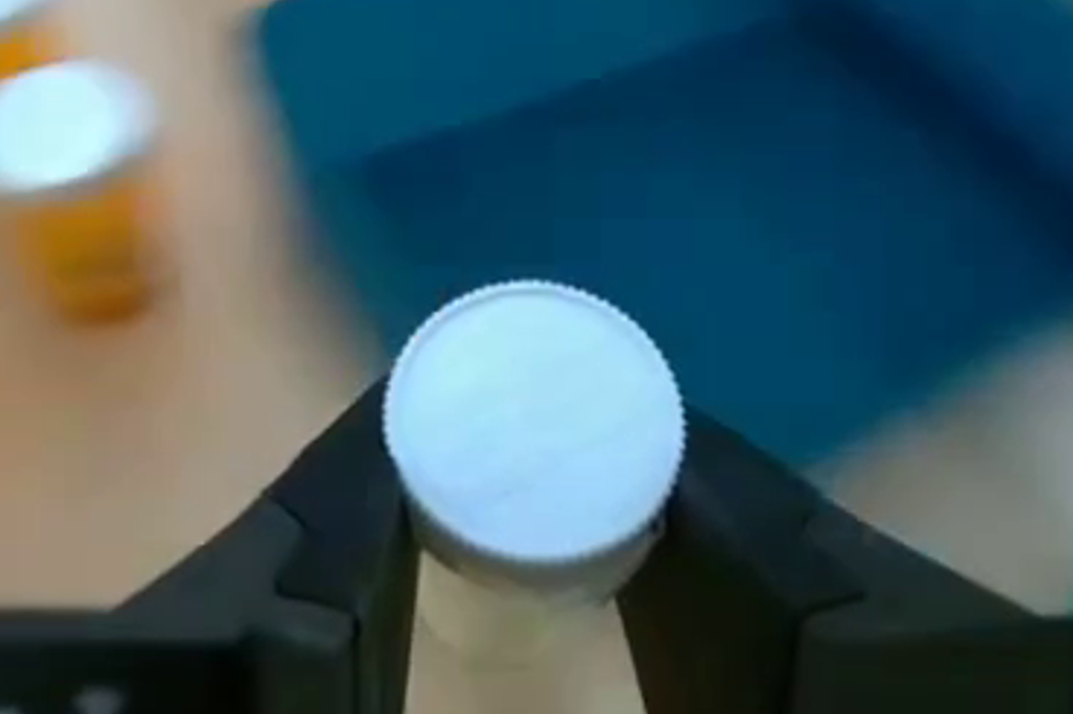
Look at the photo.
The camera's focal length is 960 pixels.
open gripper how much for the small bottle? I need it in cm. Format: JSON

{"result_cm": 2.4}

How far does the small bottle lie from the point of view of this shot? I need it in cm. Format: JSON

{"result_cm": 8.1}

